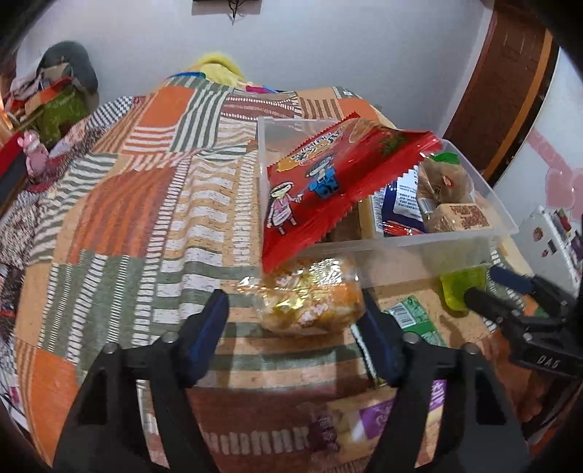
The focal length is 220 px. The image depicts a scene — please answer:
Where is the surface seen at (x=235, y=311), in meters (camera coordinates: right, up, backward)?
(-0.042, -0.057, -0.156)

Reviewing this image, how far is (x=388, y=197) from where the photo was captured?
0.620 feet

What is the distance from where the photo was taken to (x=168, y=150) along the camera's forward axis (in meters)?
0.39

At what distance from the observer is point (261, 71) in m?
1.16

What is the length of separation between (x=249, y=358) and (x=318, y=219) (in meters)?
0.11

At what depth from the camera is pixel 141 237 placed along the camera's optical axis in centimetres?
19.8

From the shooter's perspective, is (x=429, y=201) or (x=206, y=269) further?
(x=429, y=201)

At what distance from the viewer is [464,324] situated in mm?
149

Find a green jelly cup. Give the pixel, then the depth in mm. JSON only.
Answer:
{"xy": [461, 287], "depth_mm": 148}

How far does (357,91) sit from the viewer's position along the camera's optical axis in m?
1.39

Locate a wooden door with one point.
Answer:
(510,84)

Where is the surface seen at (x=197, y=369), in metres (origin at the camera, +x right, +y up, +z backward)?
(-0.035, -0.049, -0.067)

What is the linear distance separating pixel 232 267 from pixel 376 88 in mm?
1811

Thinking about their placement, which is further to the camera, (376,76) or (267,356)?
(376,76)

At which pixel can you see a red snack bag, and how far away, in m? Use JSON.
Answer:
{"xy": [328, 175], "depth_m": 0.090}

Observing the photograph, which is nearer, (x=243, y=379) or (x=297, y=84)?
(x=243, y=379)

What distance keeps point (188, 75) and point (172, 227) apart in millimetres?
623

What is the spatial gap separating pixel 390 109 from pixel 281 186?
1954 millimetres

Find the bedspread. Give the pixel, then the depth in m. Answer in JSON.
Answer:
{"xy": [146, 218], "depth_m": 0.211}

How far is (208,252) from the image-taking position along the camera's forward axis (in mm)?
182

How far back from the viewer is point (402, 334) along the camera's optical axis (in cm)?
7.5

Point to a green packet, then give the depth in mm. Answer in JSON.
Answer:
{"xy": [415, 320], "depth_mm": 133}

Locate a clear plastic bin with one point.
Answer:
(430, 242)
